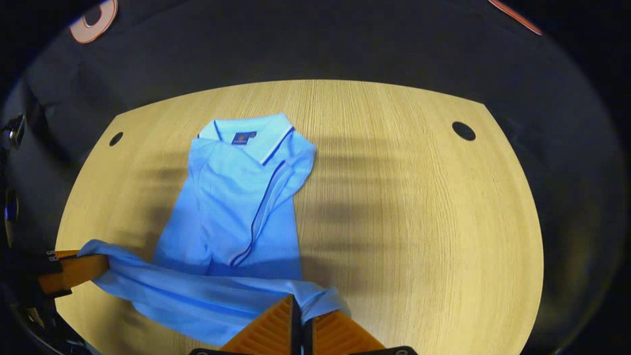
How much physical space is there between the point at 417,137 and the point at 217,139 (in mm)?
344

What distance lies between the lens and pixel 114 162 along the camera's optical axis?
36.4cm

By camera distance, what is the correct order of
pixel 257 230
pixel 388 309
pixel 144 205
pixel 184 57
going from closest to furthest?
1. pixel 388 309
2. pixel 257 230
3. pixel 144 205
4. pixel 184 57

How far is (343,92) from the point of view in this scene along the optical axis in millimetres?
428

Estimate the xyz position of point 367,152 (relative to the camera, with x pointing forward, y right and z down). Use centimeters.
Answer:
(32.3, 8.0, -4.5)

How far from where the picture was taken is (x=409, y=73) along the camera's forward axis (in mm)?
402

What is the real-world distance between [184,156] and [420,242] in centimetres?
40.4

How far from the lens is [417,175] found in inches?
11.58

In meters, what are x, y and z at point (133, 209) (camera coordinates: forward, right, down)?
(0.279, -0.318, 0.052)

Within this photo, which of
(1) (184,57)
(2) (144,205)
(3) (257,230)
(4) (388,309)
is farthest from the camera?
(1) (184,57)

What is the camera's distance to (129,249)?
233 millimetres

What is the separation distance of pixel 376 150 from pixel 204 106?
1.277 feet

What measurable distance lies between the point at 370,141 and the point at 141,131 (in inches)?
21.41

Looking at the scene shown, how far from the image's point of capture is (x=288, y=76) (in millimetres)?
450

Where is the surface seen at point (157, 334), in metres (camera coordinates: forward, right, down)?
(0.154, -0.210, 0.230)

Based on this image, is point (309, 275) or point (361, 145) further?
point (361, 145)

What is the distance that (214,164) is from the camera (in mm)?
302

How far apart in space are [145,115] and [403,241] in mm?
706

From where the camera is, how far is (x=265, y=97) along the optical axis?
43.0cm

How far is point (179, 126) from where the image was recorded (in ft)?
1.318

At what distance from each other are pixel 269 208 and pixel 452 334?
30.4 centimetres

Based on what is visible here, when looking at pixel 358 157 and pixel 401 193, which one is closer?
pixel 401 193

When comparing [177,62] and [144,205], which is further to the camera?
[177,62]
